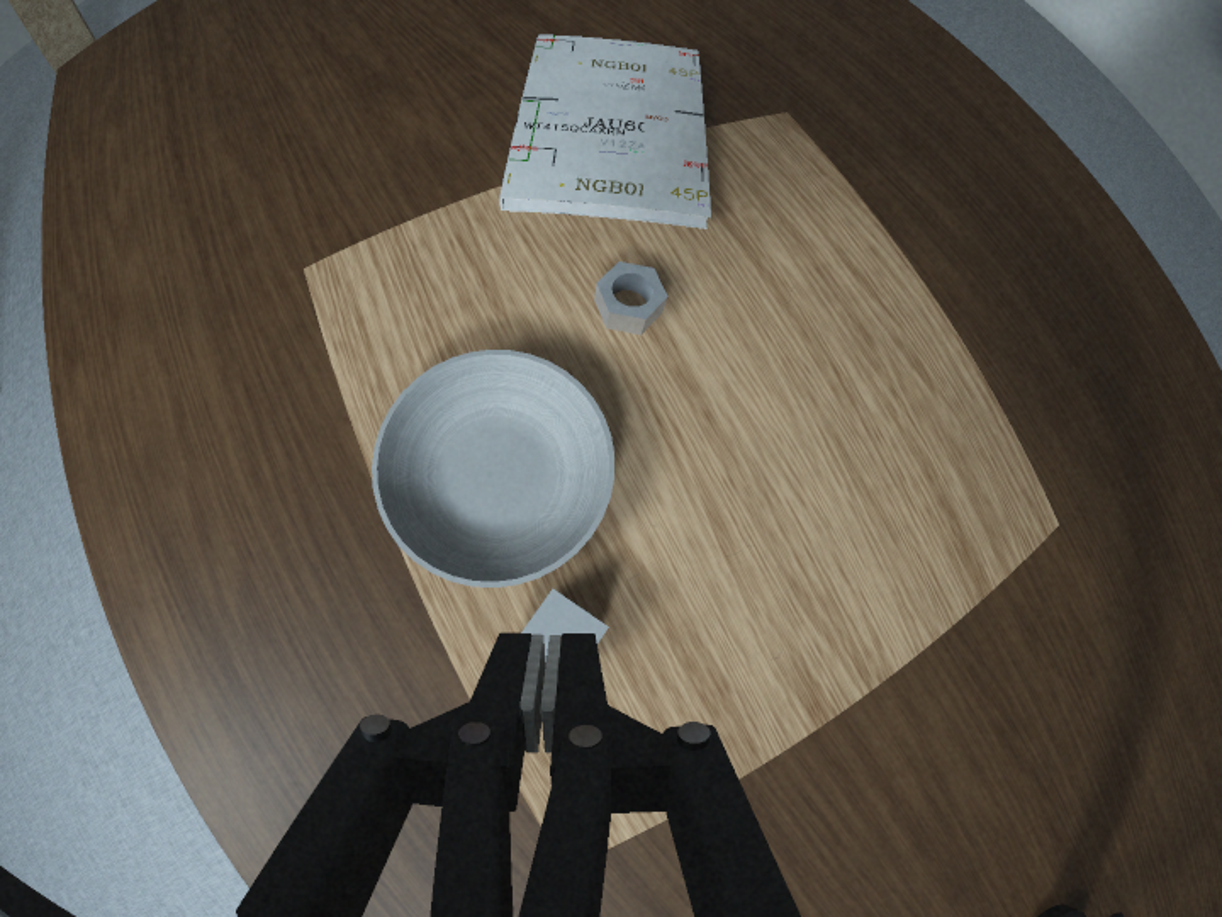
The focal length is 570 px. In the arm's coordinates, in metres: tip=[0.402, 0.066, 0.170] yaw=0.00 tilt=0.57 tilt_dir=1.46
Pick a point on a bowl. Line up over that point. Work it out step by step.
Bowl: pixel (493, 467)
Where the gripper would land: (554, 631)
Error right in the image: about -0.036 m
Error up in the image: about 0.090 m
Image right, in the arm's axes = (cos(yaw), sin(yaw)) = (cos(0.00), sin(0.00)) = (1.000, 0.000)
Image up, in the arm's axes = (-sin(yaw), cos(yaw)) = (0.000, 1.000)
Move = error right * image right + error up * image up = -0.036 * (1.000, 0.000) + 0.090 * (0.000, 1.000) = (-0.036, 0.090) m
New position = tip + move = (0.402, 0.066) + (-0.036, 0.090) = (0.366, 0.156) m
Length of the move = sqrt((-0.036)^2 + 0.090^2) = 0.097 m
Lined up to begin with (within 0.02 m)? 0.097 >= 0.02, so no
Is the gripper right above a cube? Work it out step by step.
Cube: pixel (562, 620)
Where the gripper would land: (554, 631)
Error right in the image: about 0.004 m
Error up in the image: about 0.005 m
Image right, in the arm's axes = (cos(yaw), sin(yaw)) = (cos(0.00), sin(0.00)) = (1.000, 0.000)
Image up, in the arm's axes = (-sin(yaw), cos(yaw)) = (0.000, 1.000)
Move = error right * image right + error up * image up = 0.004 * (1.000, 0.000) + 0.005 * (0.000, 1.000) = (0.004, 0.005) m
New position = tip + move = (0.402, 0.066) + (0.004, 0.005) = (0.406, 0.071) m
Length of the move = sqrt(0.004^2 + 0.005^2) = 0.006 m
Lined up (within 0.02 m)? 0.006 < 0.02, so yes
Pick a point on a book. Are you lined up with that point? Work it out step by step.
Book: pixel (610, 133)
Where the gripper would land: (554, 631)
Error right in the image: about 0.032 m
Error up in the image: about 0.347 m
Image right, in the arm's axes = (cos(yaw), sin(yaw)) = (cos(0.00), sin(0.00)) = (1.000, 0.000)
Image up, in the arm's axes = (-sin(yaw), cos(yaw)) = (0.000, 1.000)
Move = error right * image right + error up * image up = 0.032 * (1.000, 0.000) + 0.347 * (0.000, 1.000) = (0.032, 0.347) m
New position = tip + move = (0.402, 0.066) + (0.032, 0.347) = (0.434, 0.413) m
Length of the move = sqrt(0.032^2 + 0.347^2) = 0.348 m
Lined up (within 0.02 m)? 0.348 >= 0.02, so no
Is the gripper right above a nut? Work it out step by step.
Nut: pixel (635, 284)
Where the gripper would land: (554, 631)
Error right in the image: about 0.047 m
Error up in the image: about 0.210 m
Image right, in the arm's axes = (cos(yaw), sin(yaw)) = (cos(0.00), sin(0.00)) = (1.000, 0.000)
Image up, in the arm's axes = (-sin(yaw), cos(yaw)) = (0.000, 1.000)
Move = error right * image right + error up * image up = 0.047 * (1.000, 0.000) + 0.210 * (0.000, 1.000) = (0.047, 0.210) m
New position = tip + move = (0.402, 0.066) + (0.047, 0.210) = (0.449, 0.276) m
Length of the move = sqrt(0.047^2 + 0.210^2) = 0.215 m
Lined up (within 0.02 m)? 0.215 >= 0.02, so no
